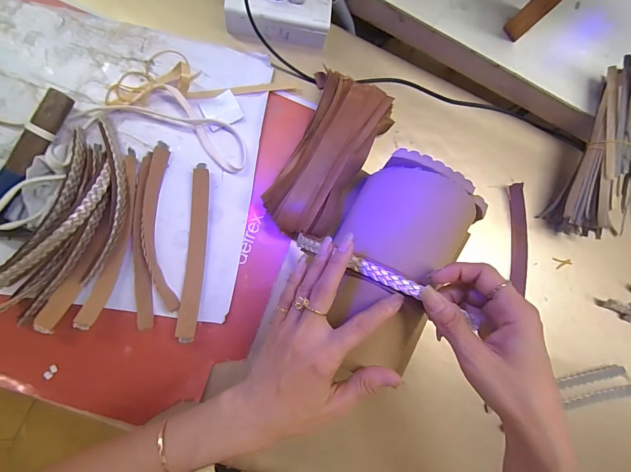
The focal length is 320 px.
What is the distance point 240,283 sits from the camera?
0.367 m

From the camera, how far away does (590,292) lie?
16.73 inches

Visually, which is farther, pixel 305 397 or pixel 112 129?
pixel 112 129

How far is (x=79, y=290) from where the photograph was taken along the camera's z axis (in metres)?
0.334

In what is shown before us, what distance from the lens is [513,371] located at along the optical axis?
0.217 meters

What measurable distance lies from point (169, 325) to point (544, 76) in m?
0.556

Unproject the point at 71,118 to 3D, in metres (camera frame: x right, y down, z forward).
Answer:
(-0.264, -0.127, 0.350)

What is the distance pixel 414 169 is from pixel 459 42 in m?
0.214

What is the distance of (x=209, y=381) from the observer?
351mm

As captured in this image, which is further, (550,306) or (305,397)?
(550,306)

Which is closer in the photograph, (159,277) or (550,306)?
(159,277)

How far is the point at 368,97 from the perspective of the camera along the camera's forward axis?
1.174 ft

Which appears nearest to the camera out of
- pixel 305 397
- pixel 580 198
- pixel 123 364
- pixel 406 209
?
pixel 305 397

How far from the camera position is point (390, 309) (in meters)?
0.253

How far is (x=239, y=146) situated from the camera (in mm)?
378

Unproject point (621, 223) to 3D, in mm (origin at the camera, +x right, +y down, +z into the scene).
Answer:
(406, -16, 430)

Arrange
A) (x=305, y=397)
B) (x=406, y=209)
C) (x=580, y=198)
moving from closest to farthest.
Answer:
(x=305, y=397) → (x=406, y=209) → (x=580, y=198)

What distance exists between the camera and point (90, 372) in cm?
34.3

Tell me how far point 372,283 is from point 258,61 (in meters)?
0.300

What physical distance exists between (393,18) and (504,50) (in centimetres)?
14.7

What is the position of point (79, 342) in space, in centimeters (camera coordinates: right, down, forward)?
(-24.4, 11.1, 33.5)

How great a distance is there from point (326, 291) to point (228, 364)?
0.181 metres

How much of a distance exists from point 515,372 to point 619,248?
13.98 inches
